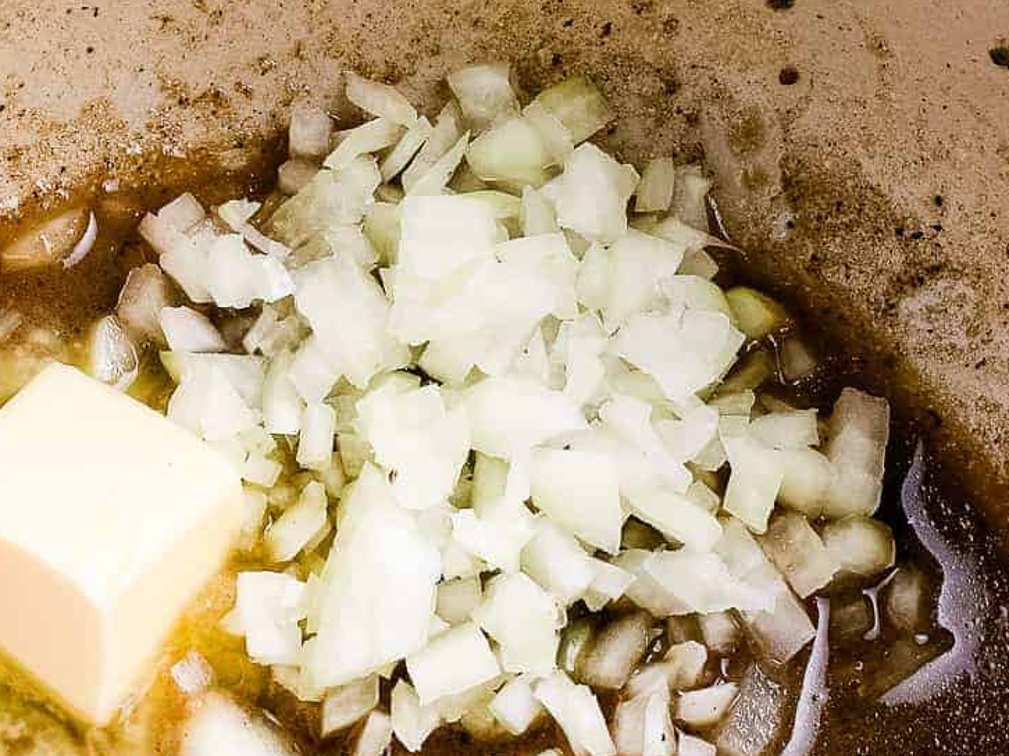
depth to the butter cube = 47 cm.
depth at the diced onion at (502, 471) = 49 cm.
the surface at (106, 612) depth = 47 cm.
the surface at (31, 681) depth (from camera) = 49 cm.
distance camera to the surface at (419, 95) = 53 cm.
